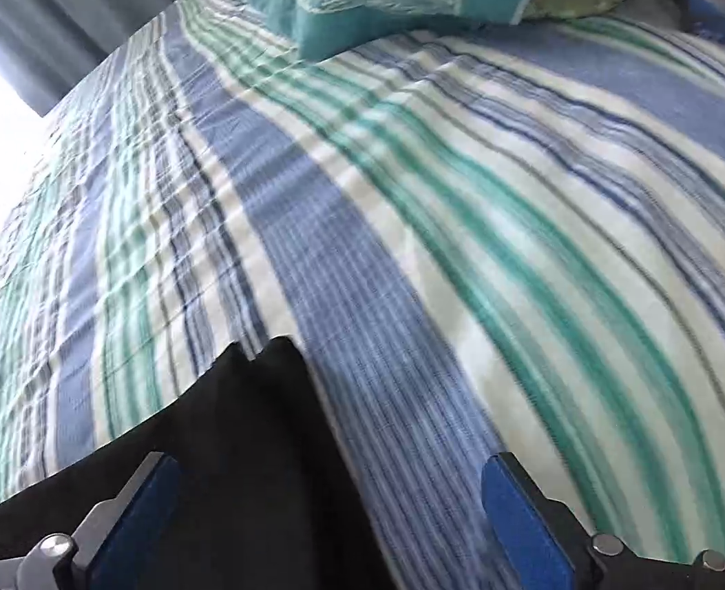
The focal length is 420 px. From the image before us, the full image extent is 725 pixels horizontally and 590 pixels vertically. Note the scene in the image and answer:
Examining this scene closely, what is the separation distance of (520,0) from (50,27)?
232.2 centimetres

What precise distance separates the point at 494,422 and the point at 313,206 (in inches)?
6.20

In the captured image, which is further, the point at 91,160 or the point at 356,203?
the point at 91,160

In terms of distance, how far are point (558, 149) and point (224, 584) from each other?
24.5cm

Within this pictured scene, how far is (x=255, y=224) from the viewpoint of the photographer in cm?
25.6

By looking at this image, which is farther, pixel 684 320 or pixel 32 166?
pixel 32 166

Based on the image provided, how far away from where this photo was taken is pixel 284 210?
0.819 feet

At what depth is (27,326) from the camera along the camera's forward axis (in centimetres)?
37.3

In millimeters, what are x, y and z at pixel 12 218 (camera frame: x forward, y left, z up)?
(654, 718, 185)

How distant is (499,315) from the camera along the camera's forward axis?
0.511 feet

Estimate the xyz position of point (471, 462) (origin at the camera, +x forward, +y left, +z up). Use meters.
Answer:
(0.134, -0.039, -0.056)

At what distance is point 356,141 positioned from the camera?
258 millimetres

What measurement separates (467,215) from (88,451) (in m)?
0.26

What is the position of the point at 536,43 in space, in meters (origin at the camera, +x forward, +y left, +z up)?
(0.237, -0.121, 0.174)

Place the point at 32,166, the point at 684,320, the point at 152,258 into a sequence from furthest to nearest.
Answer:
1. the point at 32,166
2. the point at 152,258
3. the point at 684,320

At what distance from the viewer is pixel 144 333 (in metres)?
0.25

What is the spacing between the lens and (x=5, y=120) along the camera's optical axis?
6.320 feet

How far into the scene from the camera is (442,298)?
17.3 centimetres

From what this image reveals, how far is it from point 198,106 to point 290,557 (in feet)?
1.55

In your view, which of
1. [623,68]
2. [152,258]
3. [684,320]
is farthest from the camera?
[152,258]

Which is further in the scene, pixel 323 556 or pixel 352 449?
pixel 352 449

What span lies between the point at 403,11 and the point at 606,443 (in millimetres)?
280

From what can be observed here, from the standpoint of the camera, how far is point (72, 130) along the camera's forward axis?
0.77m
